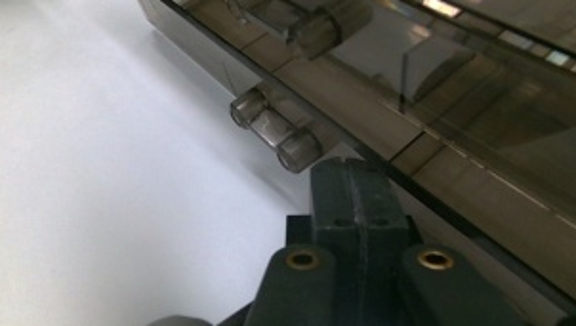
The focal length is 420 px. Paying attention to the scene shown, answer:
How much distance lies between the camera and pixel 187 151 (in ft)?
0.508

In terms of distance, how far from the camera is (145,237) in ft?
0.448

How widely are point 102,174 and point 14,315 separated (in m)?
0.053

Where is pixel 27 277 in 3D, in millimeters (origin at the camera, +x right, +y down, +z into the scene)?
(-84, 37, 137)

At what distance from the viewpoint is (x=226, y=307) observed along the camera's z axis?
11.7 centimetres

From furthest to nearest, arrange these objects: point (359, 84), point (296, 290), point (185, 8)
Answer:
1. point (185, 8)
2. point (359, 84)
3. point (296, 290)

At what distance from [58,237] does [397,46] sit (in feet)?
0.417

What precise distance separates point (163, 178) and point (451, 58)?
0.109 meters

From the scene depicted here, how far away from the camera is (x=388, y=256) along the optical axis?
73mm

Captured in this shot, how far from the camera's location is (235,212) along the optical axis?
0.443 feet

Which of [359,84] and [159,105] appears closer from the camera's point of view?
[359,84]

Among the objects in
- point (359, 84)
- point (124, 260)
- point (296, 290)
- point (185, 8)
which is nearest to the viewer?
point (296, 290)

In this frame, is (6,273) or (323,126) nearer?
(323,126)

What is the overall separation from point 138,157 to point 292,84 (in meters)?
0.077

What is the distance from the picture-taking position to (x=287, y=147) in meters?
0.114

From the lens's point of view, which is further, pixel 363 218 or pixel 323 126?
pixel 323 126

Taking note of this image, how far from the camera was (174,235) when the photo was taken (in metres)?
0.135

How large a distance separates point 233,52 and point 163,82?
6.5 centimetres

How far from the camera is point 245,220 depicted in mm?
133

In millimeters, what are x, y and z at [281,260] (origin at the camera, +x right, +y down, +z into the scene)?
(-1, 16, 69)

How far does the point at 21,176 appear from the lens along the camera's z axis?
0.540ft

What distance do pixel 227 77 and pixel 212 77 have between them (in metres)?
0.018

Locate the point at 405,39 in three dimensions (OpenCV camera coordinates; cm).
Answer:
(2.3, -2.4, 8.1)
